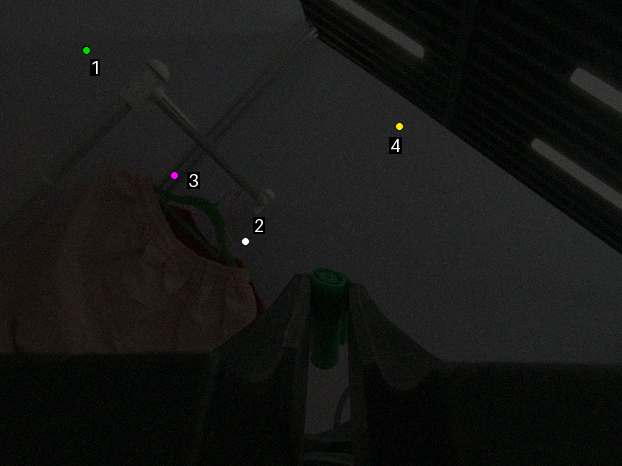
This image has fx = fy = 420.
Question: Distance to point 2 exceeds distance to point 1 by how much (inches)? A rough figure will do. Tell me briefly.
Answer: The extra depth of point 2 over point 1 is 11 in.

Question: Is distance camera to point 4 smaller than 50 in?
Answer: yep

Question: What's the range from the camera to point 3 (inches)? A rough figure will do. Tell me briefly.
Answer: In camera coordinates, point 3 has a depth of 41 in.

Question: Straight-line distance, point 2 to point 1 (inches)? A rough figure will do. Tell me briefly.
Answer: Taking depth into account, point 2 and point 1 are 19 in apart.

